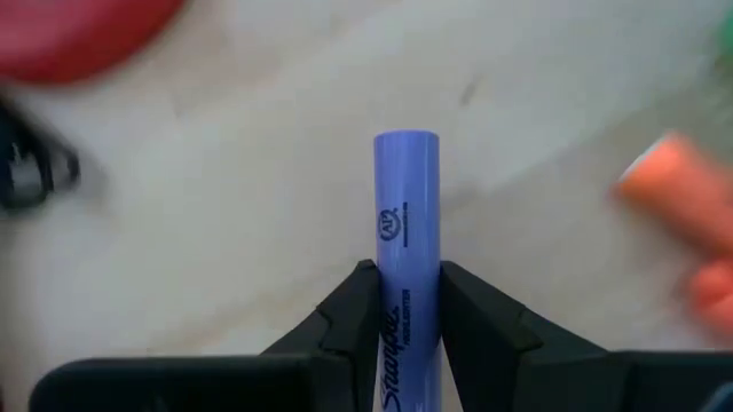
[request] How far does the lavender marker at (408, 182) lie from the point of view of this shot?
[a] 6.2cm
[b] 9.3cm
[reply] b
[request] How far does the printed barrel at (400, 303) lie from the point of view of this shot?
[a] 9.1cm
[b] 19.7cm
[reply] a
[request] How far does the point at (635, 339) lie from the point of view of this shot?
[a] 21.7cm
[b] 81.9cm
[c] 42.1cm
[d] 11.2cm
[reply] d
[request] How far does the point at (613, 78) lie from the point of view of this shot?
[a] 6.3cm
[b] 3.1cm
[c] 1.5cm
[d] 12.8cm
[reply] d
